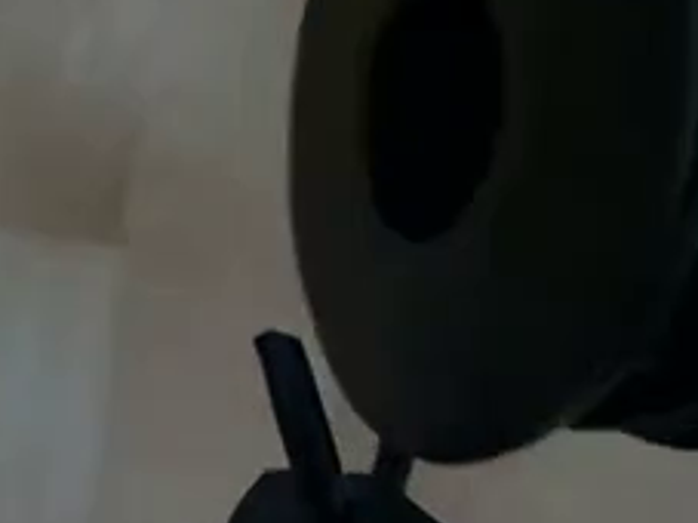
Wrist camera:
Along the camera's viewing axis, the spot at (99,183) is 0.191 m out.
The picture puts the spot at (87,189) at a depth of 0.190 m.
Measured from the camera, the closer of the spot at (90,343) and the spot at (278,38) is the spot at (90,343).
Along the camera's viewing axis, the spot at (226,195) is 0.198 m out.
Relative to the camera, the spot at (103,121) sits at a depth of 0.196 m.
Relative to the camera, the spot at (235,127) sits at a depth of 0.203 m.
